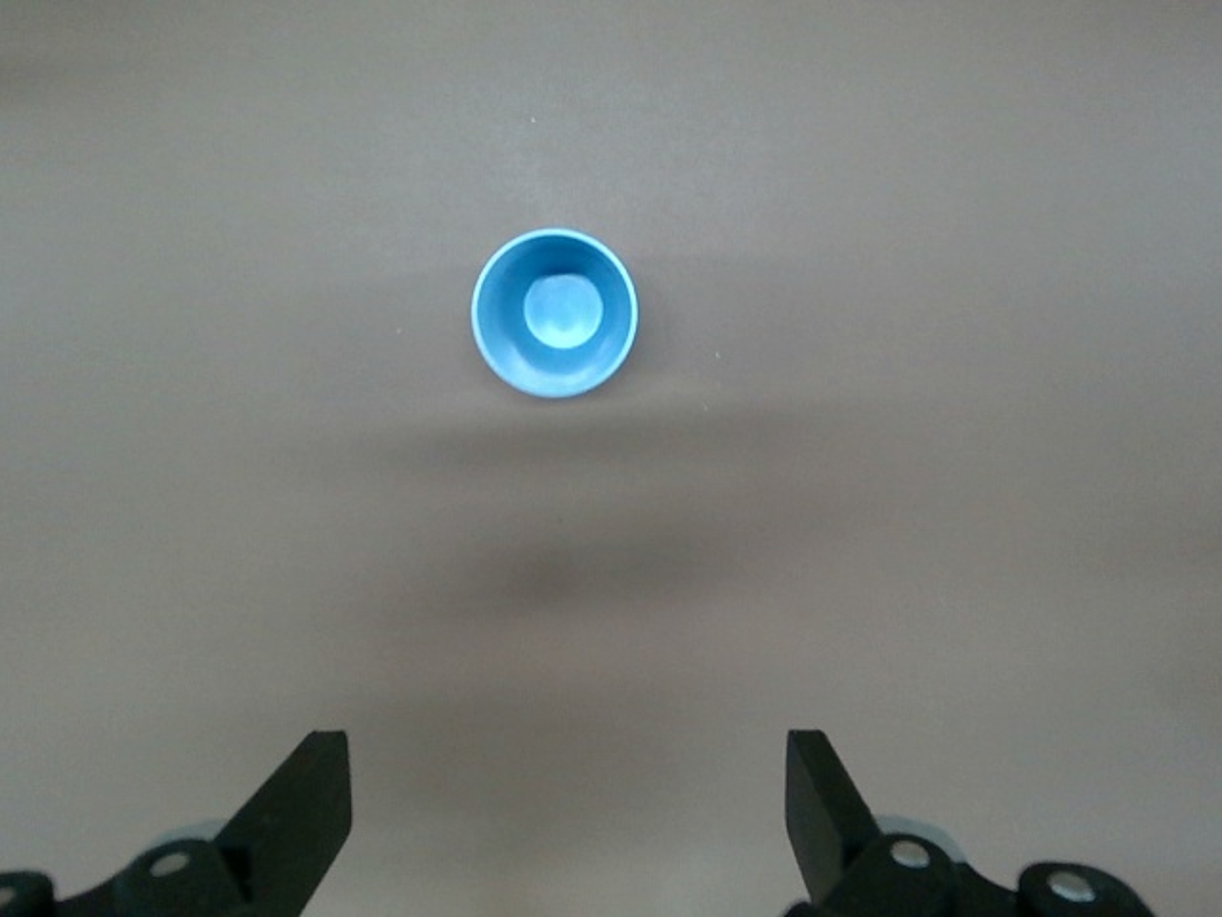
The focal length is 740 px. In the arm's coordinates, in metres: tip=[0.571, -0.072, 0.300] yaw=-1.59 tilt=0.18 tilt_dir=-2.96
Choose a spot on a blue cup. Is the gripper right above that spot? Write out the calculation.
Blue cup: pixel (554, 300)
Where the gripper would land: (581, 433)
Gap right in the picture ≈ -0.013 m
Gap up in the picture ≈ 0.084 m
Picture right, in the arm's axes = (cos(yaw), sin(yaw)) = (cos(-1.59), sin(-1.59)) = (-0.019, -1.000)
Picture up, in the arm's axes = (-sin(yaw), cos(yaw)) = (1.000, -0.019)
Move = gap right · picture right + gap up · picture up = -0.013 · (-0.019, -1.000) + 0.084 · (1.000, -0.019) = (0.084, 0.011) m
Goal = tip + move = (0.571, -0.072) + (0.084, 0.011) = (0.655, -0.061) m
Length of the move = √(0.084² + 0.011²) = 0.085 m
Lined up (within 0.02 m)? 0.085 ≥ 0.02, so no
